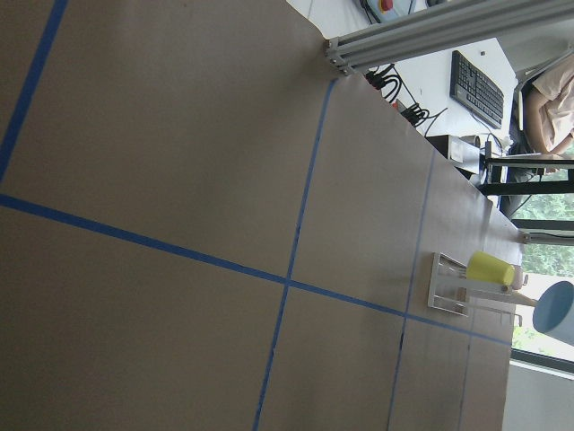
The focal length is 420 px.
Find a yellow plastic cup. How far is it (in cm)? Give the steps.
Pixel: (485, 268)
Endpoints: (489, 281), (493, 257)
Span in the image = sqrt((493 - 489)**2 + (281 - 257)**2) = 24 px
Actual span ~ 5.7 cm
Depth = focal length * actual span / span in the image = 420 * 5.7 / 24 = 99.8 cm
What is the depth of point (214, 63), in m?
0.539
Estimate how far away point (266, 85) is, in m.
0.604
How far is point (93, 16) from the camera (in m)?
0.429
